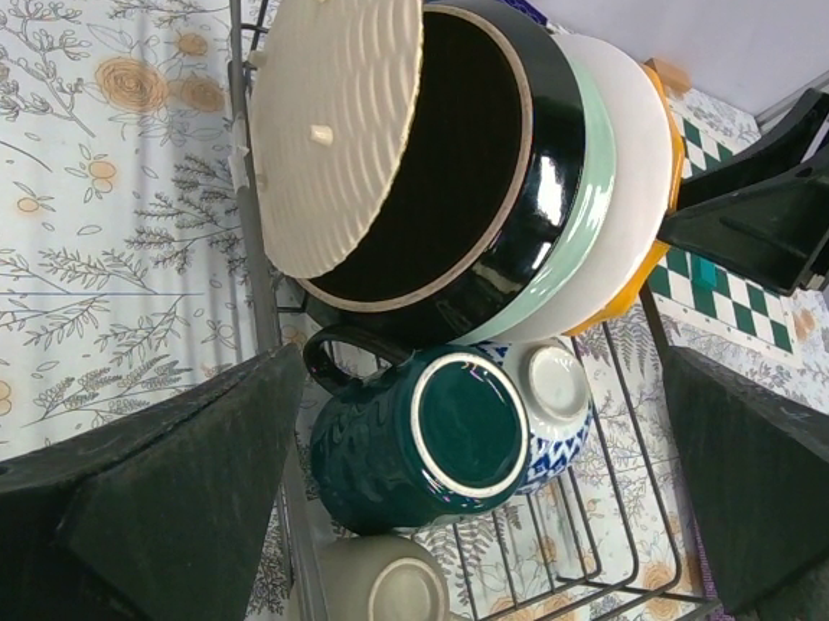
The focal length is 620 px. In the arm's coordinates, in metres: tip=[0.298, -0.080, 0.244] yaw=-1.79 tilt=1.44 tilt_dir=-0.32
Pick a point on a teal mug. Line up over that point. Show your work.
Teal mug: at (418, 437)
Where the gripper would land: (212, 508)
Error right in the picture ≈ 0.056 m
Error up in the picture ≈ 0.021 m
Picture right, in the arm's axes = (cos(yaw), sin(yaw)) = (cos(-1.79), sin(-1.79)) = (-0.217, -0.976)
Picture up, in the arm's axes = (-sin(yaw), cos(yaw)) = (0.976, -0.217)
Move = error right · picture right + error up · picture up = 0.056 · (-0.217, -0.976) + 0.021 · (0.976, -0.217) = (0.008, -0.059) m
New position = tip + move = (0.298, -0.080) + (0.008, -0.059) = (0.306, -0.139) m
Distance to move = √(0.008² + (-0.059)²) = 0.060 m
Lined up already (within 0.02 m)? 0.060 ≥ 0.02, so no
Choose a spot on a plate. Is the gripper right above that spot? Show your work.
Plate: at (630, 95)
Where the gripper would land: (212, 508)
Error right in the picture ≈ 0.112 m
Error up in the picture ≈ 0.183 m
Picture right, in the arm's axes = (cos(yaw), sin(yaw)) = (cos(-1.79), sin(-1.79)) = (-0.217, -0.976)
Picture up, in the arm's axes = (-sin(yaw), cos(yaw)) = (0.976, -0.217)
Move = error right · picture right + error up · picture up = 0.112 · (-0.217, -0.976) + 0.183 · (0.976, -0.217) = (0.154, -0.149) m
New position = tip + move = (0.298, -0.080) + (0.154, -0.149) = (0.452, -0.229) m
Distance to move = √(0.154² + (-0.149)²) = 0.214 m
Lined up (within 0.02 m)? 0.214 ≥ 0.02, so no
